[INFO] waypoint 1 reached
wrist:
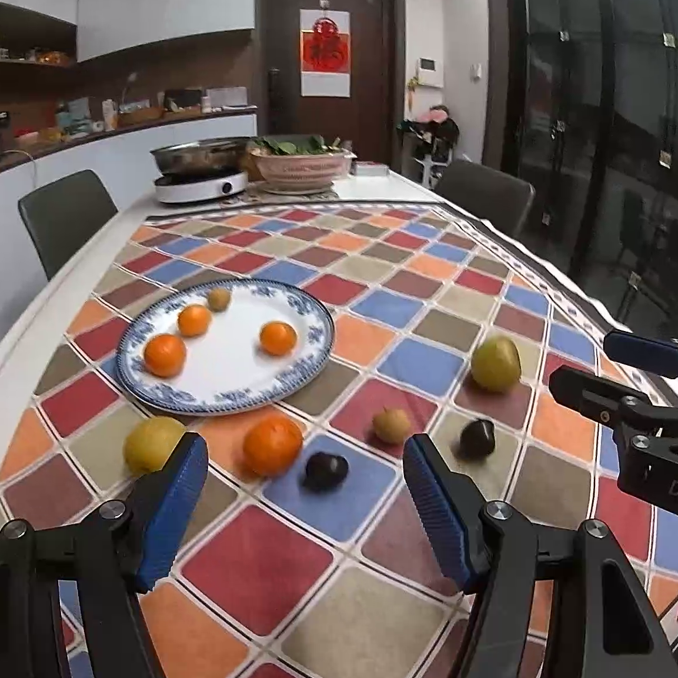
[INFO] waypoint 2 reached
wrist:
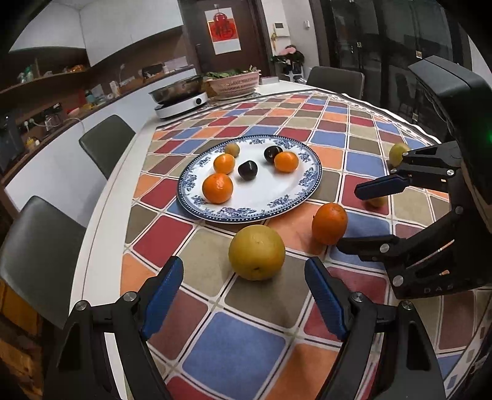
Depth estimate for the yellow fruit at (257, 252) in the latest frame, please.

About 5.5 inches.

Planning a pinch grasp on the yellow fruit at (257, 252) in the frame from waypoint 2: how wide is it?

Somewhere near 1.8 inches.

